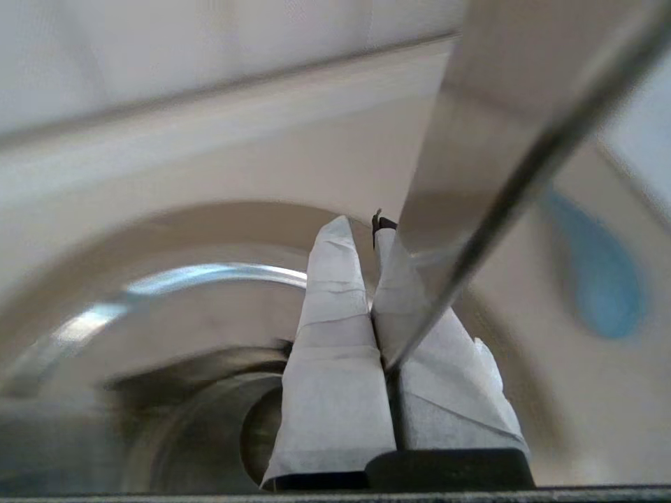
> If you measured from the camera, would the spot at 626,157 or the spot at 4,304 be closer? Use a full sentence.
In the comparison between the spot at 626,157 and the spot at 4,304, the closer to the camera is the spot at 4,304.
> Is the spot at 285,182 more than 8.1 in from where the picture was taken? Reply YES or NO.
YES
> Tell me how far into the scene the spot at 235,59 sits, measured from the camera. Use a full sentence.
From the lens, the spot at 235,59 is about 10.4 in away.
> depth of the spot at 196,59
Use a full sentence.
By my estimate, the spot at 196,59 is 10.1 in from the camera.
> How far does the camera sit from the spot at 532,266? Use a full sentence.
Seen from the camera, the spot at 532,266 lies at a depth of 10.4 in.
